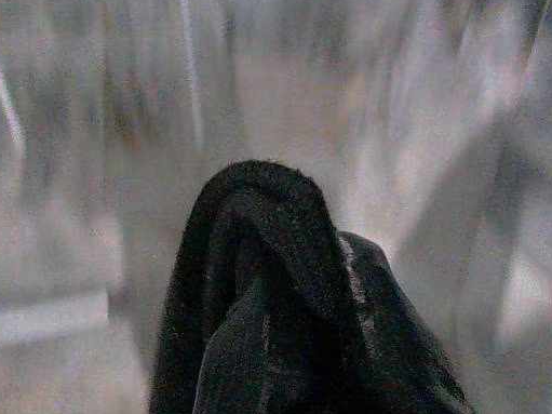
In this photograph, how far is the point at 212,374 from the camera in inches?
2.60

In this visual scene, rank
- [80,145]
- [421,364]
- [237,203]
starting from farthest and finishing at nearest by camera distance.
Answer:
[80,145]
[237,203]
[421,364]

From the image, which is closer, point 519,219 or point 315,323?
point 315,323

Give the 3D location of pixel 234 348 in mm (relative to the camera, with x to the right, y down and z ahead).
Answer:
(-6, 22, 66)

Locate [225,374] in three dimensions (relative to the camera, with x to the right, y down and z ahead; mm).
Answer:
(-8, 25, 64)

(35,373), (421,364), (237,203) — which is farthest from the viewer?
(35,373)

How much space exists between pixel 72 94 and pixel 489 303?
936 mm

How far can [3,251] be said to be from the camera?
2.632ft

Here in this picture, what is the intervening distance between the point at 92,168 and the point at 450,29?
834 mm

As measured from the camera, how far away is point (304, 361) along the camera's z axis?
61 mm

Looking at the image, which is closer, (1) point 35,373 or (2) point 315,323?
(2) point 315,323

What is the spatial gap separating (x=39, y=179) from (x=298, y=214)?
36.67 inches

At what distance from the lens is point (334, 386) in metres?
0.060

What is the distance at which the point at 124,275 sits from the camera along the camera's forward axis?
0.764m

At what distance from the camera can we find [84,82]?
0.991m

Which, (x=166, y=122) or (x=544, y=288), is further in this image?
(x=166, y=122)

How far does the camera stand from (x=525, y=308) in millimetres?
689

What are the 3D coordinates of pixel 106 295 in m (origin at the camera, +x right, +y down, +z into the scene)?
(-0.290, 0.152, 0.743)

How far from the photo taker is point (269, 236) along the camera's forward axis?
0.074 meters

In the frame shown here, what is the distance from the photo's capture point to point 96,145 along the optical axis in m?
0.904

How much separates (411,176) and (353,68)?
29.2 cm

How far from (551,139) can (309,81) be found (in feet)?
1.610
